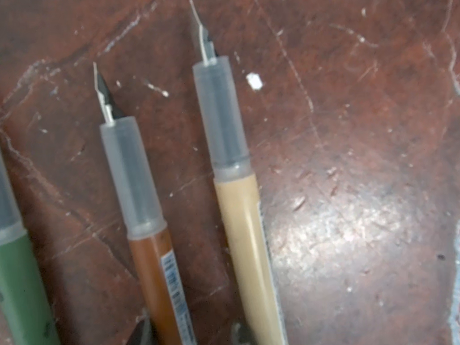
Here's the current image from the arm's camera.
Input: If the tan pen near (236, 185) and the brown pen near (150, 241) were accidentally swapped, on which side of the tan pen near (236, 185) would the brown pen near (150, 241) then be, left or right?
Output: right
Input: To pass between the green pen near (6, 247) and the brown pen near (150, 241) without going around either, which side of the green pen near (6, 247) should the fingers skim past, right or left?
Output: right
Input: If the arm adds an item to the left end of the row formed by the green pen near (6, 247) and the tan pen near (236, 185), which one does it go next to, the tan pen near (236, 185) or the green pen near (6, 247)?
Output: the green pen
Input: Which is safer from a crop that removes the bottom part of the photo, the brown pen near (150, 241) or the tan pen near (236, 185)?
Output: the tan pen
